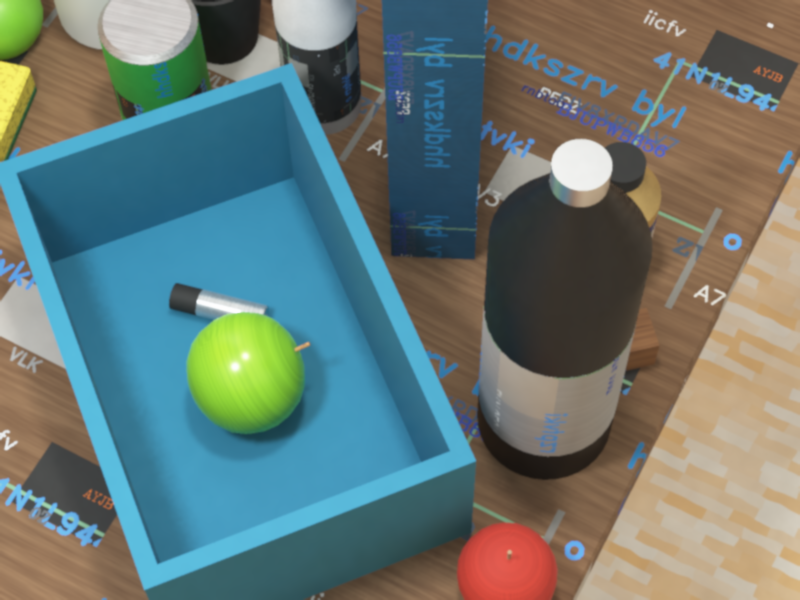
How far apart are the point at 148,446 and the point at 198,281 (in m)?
0.12

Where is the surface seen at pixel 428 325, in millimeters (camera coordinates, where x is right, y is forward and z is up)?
(19, 1168, -17)

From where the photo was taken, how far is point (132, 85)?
1.15 meters

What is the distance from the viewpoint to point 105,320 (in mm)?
1170

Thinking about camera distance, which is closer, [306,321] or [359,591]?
[359,591]

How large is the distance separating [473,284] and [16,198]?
0.31 meters

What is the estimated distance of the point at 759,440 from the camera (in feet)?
6.09

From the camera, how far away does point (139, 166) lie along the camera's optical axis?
1.13 metres

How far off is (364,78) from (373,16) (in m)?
0.06

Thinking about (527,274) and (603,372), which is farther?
(603,372)

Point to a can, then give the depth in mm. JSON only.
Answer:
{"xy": [152, 53], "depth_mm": 1125}

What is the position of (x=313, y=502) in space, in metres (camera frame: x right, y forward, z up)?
(-0.055, 1.108, -0.129)

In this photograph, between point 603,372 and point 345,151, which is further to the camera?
point 345,151

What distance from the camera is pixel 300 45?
1.15 metres

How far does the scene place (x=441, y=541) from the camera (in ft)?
3.58

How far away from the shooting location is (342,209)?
42.19 inches

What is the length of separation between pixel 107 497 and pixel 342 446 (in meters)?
0.15

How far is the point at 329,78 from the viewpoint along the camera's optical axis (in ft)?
3.87
